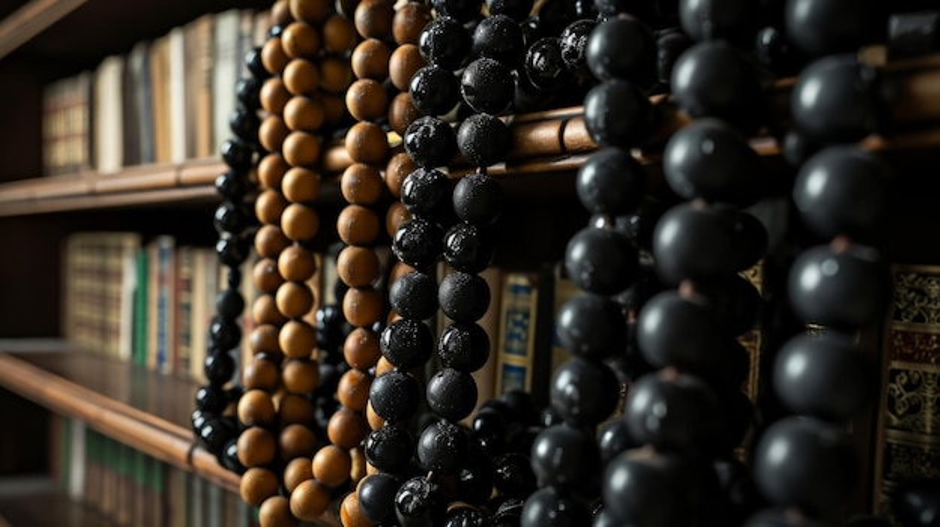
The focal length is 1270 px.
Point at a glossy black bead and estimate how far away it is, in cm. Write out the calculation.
Position in the image: (805, 466)
Edges: (757, 445), (855, 485)
Size in the image = sqrt((855 - 757)^2 + (485 - 445)^2) = 106 px
True size: about 2.1 cm
Distance from the camera = focal length * true size / size in the image = 1270 * 2.1 / 106 = 25.2 cm
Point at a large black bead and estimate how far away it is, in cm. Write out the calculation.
Position in the image: (840, 287)
Edges: (789, 286), (889, 289)
Size in the image = sqrt((889 - 789)^2 + (289 - 286)^2) = 100 px
True size: about 2.1 cm
Distance from the camera = focal length * true size / size in the image = 1270 * 2.1 / 100 = 26.7 cm
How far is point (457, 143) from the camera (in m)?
0.373
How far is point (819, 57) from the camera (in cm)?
27.4
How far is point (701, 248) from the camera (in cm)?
27.1
